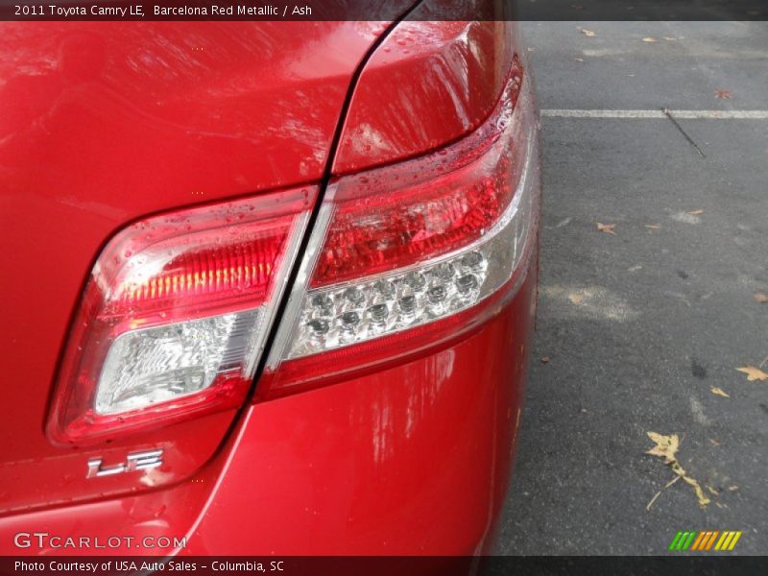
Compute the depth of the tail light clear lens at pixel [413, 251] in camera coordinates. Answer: 110.0 cm
